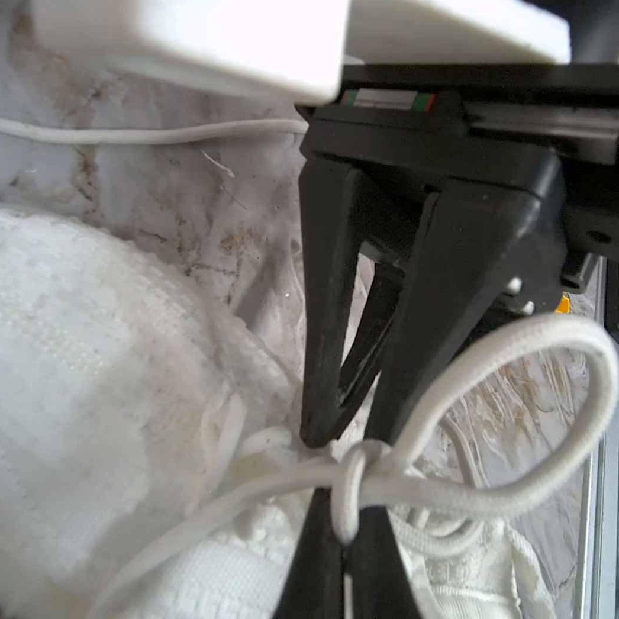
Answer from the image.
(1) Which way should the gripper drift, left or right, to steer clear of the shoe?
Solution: right
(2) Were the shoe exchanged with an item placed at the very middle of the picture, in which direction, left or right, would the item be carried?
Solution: left
